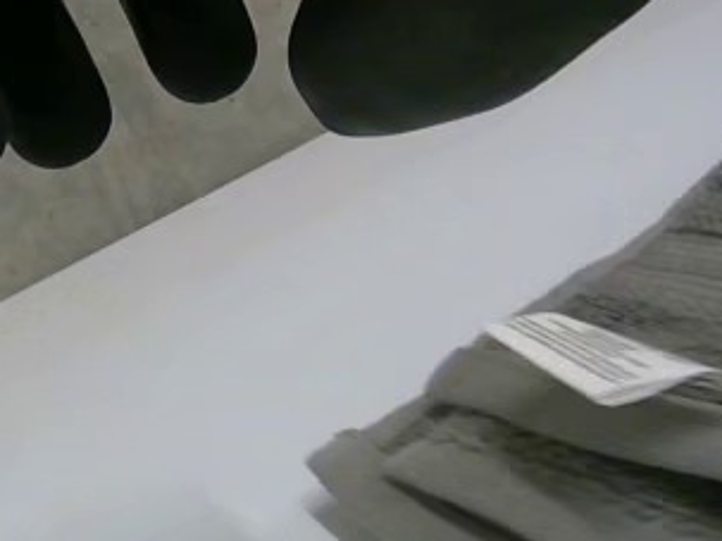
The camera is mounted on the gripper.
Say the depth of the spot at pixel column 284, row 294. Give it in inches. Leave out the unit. 19.0
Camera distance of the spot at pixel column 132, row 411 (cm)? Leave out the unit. 41.6
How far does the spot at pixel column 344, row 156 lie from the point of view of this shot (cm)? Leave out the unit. 66.2
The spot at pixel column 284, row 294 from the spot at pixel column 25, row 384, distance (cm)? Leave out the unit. 14.2
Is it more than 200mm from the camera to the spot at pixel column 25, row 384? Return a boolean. true
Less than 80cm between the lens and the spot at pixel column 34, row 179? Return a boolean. true
